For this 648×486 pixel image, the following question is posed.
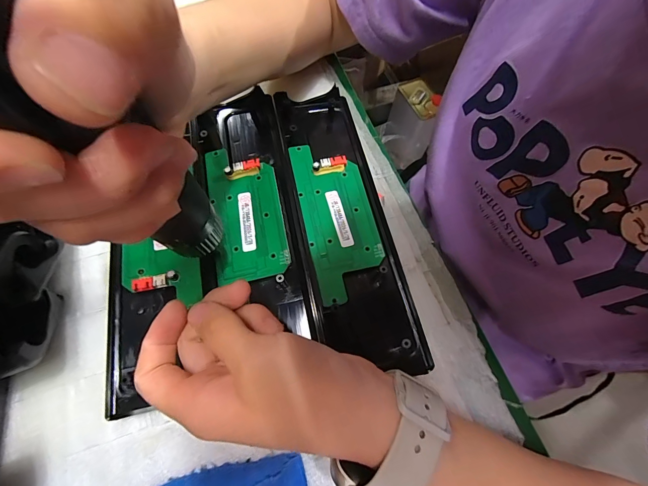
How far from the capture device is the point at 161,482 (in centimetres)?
18.1

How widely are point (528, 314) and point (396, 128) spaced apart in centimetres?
91.3

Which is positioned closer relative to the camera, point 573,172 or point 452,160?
point 573,172

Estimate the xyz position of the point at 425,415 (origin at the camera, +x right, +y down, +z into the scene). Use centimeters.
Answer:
(4.3, 7.3, 13.3)

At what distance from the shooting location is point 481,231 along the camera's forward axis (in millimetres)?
258

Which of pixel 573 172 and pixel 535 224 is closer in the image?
pixel 573 172

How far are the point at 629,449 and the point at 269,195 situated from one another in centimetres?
123.1

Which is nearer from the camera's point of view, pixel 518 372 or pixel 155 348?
pixel 155 348

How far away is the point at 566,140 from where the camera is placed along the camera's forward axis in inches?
7.48

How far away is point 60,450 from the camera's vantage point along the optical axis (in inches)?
7.41

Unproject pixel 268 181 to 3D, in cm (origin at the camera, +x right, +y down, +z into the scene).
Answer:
(-4.4, -4.9, 25.3)

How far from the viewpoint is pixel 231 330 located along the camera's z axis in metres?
0.143

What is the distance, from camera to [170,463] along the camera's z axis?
0.186 m

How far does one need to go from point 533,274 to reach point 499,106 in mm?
121

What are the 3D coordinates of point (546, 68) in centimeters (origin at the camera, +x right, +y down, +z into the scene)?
(13.0, -10.2, 18.4)

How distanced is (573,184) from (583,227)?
27 mm

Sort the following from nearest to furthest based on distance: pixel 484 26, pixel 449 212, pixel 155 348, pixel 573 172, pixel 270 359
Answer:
pixel 270 359 < pixel 155 348 < pixel 573 172 < pixel 484 26 < pixel 449 212

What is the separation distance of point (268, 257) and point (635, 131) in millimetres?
219

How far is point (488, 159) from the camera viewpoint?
23.2 cm

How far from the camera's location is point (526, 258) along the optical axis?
22.8cm

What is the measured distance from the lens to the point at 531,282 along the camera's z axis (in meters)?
0.233

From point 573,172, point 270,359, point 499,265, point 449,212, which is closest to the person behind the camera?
point 270,359

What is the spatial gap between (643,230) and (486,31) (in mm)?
157
